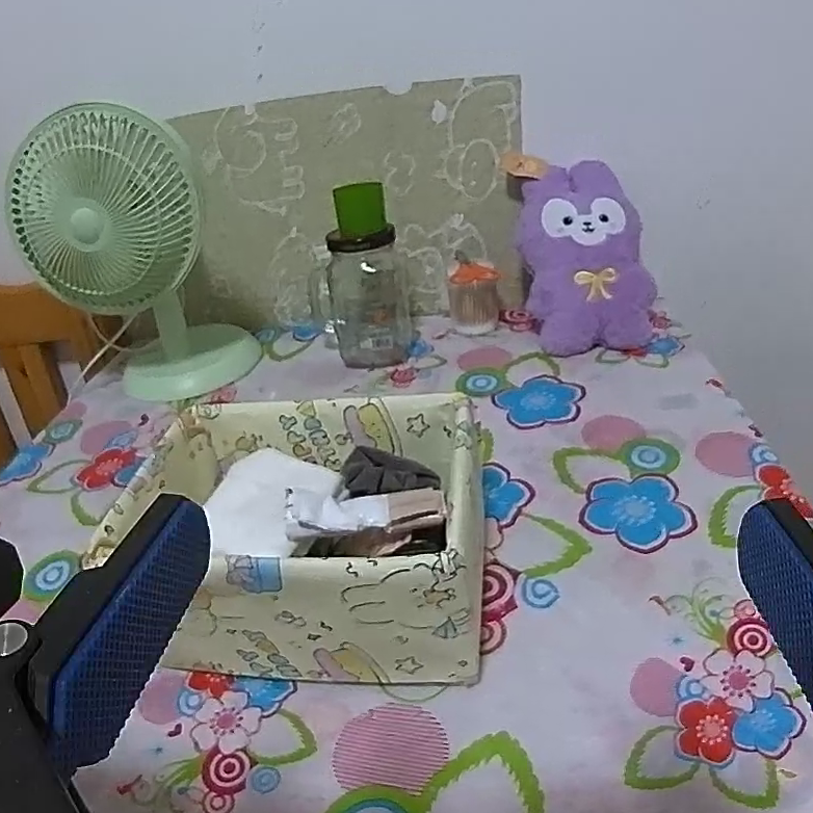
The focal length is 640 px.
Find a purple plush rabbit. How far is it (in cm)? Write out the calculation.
Position in the image: (586, 257)
Opposite edges: (526, 268), (641, 250)
Span in the image = √((641 − 526)² + (268 − 250)²) = 116 px
True span ≈ 12.5 cm
Distance = focal length × true span ÷ span in the image = 640 × 12.5 ÷ 116 = 69.0 cm
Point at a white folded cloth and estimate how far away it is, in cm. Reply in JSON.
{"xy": [259, 506], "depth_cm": 33.5}
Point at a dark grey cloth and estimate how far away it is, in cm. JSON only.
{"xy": [389, 470], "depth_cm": 37.4}
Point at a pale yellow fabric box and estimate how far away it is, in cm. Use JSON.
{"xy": [363, 621], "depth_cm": 27.3}
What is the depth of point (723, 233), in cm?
77.0
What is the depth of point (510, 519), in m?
0.428
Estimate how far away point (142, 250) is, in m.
0.540
